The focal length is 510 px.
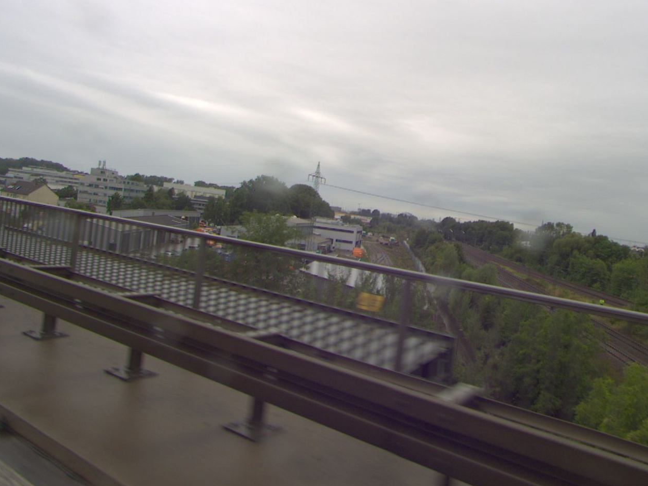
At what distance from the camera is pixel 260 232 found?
40648 millimetres

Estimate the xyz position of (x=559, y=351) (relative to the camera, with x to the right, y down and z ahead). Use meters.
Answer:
(20.85, 9.23, 43.19)

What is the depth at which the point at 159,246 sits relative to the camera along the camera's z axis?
18.1 feet

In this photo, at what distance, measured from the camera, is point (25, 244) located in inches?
285

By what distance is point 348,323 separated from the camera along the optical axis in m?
23.7

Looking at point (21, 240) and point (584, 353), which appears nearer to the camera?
point (21, 240)

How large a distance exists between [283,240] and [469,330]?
47.0m

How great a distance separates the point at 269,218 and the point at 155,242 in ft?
111

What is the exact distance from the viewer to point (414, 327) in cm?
2693

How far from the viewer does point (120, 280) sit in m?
7.19

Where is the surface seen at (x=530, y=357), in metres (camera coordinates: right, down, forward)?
(19.55, 10.42, 46.38)

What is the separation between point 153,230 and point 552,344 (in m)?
45.9

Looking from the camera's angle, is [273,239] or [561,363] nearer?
[273,239]

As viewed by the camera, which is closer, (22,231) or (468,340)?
(22,231)

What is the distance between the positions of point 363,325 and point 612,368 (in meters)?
36.1

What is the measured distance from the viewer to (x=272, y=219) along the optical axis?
3842cm

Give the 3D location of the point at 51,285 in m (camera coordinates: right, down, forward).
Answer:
(-2.03, 0.30, 4.18)

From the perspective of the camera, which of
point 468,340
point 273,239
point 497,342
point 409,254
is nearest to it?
point 409,254

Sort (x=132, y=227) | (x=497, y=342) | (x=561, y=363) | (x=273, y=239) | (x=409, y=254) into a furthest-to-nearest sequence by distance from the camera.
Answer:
(x=497, y=342)
(x=561, y=363)
(x=273, y=239)
(x=409, y=254)
(x=132, y=227)

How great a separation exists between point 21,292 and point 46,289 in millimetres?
499

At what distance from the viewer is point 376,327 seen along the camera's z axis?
2593 cm

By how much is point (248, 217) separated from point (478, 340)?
38984 millimetres

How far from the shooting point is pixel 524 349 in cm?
4536
